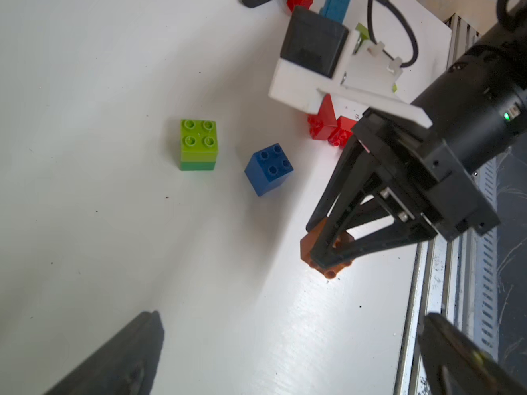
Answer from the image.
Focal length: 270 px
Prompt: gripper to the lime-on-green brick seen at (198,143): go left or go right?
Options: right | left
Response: left

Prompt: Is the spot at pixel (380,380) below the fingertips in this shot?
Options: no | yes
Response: yes

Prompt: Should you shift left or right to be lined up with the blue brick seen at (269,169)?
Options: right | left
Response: left

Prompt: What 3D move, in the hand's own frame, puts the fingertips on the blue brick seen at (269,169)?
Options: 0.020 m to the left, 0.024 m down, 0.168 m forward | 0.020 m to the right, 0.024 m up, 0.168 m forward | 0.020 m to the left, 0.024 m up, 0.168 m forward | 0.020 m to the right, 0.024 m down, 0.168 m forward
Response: 0.020 m to the left, 0.024 m down, 0.168 m forward

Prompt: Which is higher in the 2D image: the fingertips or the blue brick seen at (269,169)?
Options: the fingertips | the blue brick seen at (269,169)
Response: the blue brick seen at (269,169)

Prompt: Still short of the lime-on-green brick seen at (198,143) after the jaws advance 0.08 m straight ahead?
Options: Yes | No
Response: Yes

